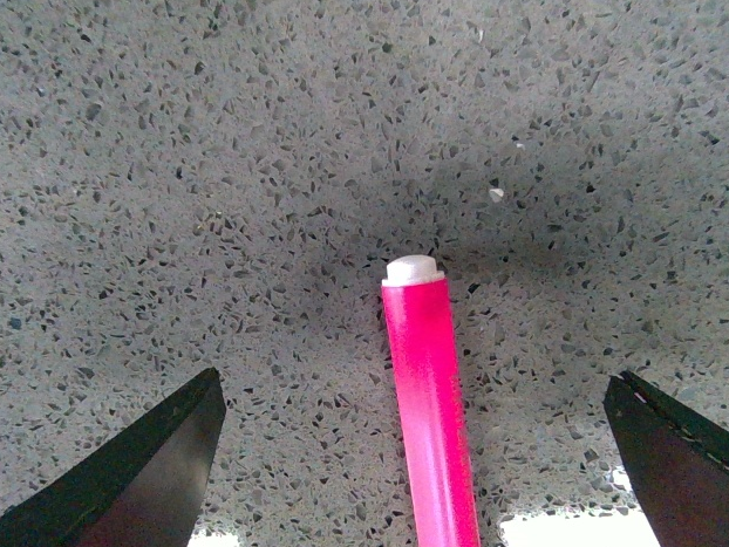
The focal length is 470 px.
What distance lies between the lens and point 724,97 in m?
0.107

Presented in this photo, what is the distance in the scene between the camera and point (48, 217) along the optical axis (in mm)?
126

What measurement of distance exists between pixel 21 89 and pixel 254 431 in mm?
110

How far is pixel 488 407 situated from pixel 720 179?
0.077 meters

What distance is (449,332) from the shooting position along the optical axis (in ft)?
0.353

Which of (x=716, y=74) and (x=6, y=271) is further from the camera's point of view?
(x=6, y=271)

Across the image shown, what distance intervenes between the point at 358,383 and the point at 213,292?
4.4cm

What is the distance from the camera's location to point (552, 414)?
115 millimetres

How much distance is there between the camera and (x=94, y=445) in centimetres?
12.9

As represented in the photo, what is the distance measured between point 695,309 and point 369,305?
79 mm

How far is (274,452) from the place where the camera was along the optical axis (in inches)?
4.86

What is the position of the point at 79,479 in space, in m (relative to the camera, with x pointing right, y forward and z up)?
(-0.041, 0.066, -0.030)

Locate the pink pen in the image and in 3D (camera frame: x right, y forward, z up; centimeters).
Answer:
(429, 403), at (1.5, 10.7, -3.0)

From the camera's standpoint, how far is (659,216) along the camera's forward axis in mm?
110

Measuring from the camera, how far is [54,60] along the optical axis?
123mm

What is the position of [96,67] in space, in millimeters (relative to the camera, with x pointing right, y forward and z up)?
(-70, 122, 54)
